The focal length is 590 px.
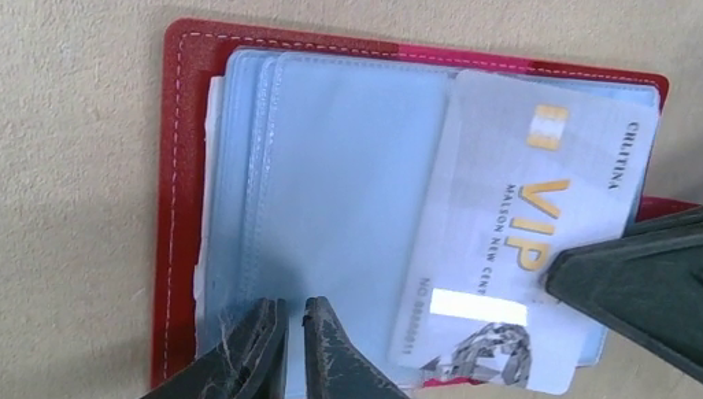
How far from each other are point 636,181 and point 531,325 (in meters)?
0.050

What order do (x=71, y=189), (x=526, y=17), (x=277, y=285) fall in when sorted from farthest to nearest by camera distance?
(x=526, y=17) > (x=277, y=285) > (x=71, y=189)

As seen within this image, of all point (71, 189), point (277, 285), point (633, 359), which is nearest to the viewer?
point (71, 189)

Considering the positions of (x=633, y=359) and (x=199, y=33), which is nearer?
(x=199, y=33)

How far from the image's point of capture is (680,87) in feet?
0.687

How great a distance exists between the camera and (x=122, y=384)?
147 millimetres

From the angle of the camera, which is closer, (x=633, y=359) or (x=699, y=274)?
(x=699, y=274)

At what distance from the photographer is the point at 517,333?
0.570 ft

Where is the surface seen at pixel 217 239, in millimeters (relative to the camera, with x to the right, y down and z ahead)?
(-33, 10, 141)

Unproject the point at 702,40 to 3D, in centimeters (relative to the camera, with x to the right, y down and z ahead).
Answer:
(12.0, -5.5, 20.8)

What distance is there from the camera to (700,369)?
15.6 centimetres

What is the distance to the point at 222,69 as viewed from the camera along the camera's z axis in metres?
0.136

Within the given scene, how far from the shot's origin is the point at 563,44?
182 millimetres

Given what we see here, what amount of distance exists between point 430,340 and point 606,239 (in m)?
0.056

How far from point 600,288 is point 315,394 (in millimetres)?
107

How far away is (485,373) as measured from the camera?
175mm

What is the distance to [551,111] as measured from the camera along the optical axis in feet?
0.506

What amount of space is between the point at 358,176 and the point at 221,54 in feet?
0.145

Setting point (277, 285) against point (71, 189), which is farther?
point (277, 285)

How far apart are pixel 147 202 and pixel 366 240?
5.6 cm

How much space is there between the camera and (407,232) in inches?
6.26

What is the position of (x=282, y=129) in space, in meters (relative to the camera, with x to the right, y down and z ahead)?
(-0.016, -0.016, 0.138)

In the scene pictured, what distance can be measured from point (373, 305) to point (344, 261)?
0.017m
